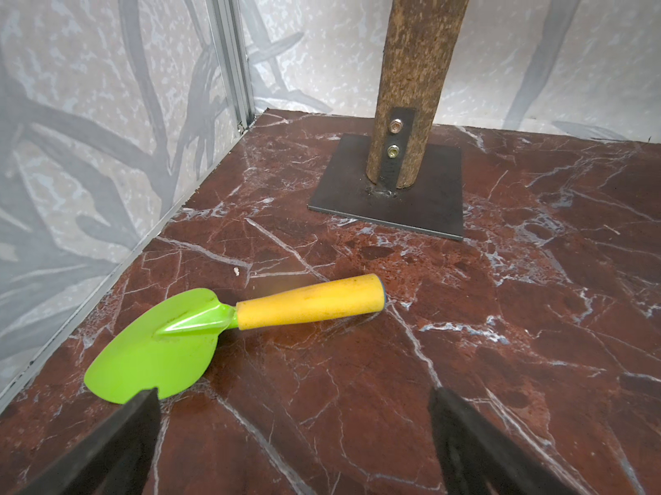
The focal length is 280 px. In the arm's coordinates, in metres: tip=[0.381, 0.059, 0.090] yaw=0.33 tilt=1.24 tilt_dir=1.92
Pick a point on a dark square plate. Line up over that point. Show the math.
Dark square plate: pixel (387, 188)
Spot straight below the gripper: (302, 452)
Offset right in the image ≈ 0.092 m
Offset up in the image ≈ 0.205 m
Image right, in the arm's axes = (cos(yaw), sin(yaw)) = (cos(0.33), sin(0.33)) = (0.946, 0.324)
Image up, in the arm's axes = (-sin(yaw), cos(yaw)) = (-0.324, 0.946)
Move = offset right · image right + offset up · image up = 0.092 · (0.946, 0.324) + 0.205 · (-0.324, 0.946) = (0.021, 0.224) m
New position = tip + move = (0.381, 0.059) + (0.021, 0.224) = (0.402, 0.283) m
Length of the move = √(0.021² + 0.224²) = 0.225 m
Lined up before the move (within 0.02 m)? 0.225 ≥ 0.02, so no
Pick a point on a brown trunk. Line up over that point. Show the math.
Brown trunk: pixel (409, 94)
Spot straight below the gripper: (302, 452)
Offset right in the image ≈ 0.092 m
Offset up in the image ≈ 0.205 m
Image right, in the arm's axes = (cos(yaw), sin(yaw)) = (cos(0.33), sin(0.33)) = (0.946, 0.324)
Image up, in the arm's axes = (-sin(yaw), cos(yaw)) = (-0.324, 0.946)
Move = offset right · image right + offset up · image up = 0.092 · (0.946, 0.324) + 0.205 · (-0.324, 0.946) = (0.021, 0.224) m
New position = tip + move = (0.381, 0.059) + (0.021, 0.224) = (0.402, 0.283) m
Length of the move = √(0.021² + 0.224²) = 0.225 m
Lined up before the move (within 0.02 m)? 0.225 ≥ 0.02, so no
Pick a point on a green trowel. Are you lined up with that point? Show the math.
Green trowel: pixel (238, 315)
Spot straight below the gripper: (302, 452)
Offset right in the image ≈ -0.038 m
Offset up in the image ≈ 0.064 m
Image right, in the arm's axes = (cos(yaw), sin(yaw)) = (cos(0.33), sin(0.33)) = (0.946, 0.324)
Image up, in the arm's axes = (-sin(yaw), cos(yaw)) = (-0.324, 0.946)
Move = offset right · image right + offset up · image up = -0.038 · (0.946, 0.324) + 0.064 · (-0.324, 0.946) = (-0.057, 0.048) m
New position = tip + move = (0.381, 0.059) + (-0.057, 0.048) = (0.324, 0.107) m
Length of the move = √((-0.057)² + 0.048²) = 0.075 m
Lined up (within 0.02 m)? 0.075 ≥ 0.02, so no
